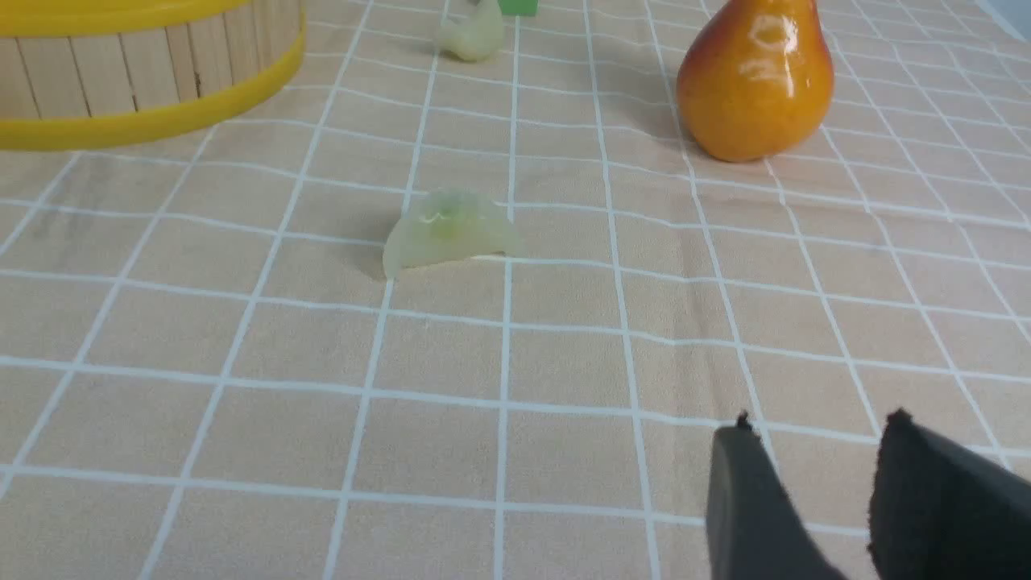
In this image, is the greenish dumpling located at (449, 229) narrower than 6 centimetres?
yes
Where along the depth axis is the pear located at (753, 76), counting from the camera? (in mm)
Close to 375 millimetres.
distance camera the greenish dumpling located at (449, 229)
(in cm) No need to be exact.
Roughly 31 centimetres.
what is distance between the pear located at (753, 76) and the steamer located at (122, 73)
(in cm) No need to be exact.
It comes to 30 centimetres.
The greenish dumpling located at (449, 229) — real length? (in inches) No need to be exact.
It's 2 inches long.
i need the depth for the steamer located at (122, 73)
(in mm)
Looks like 320 millimetres.
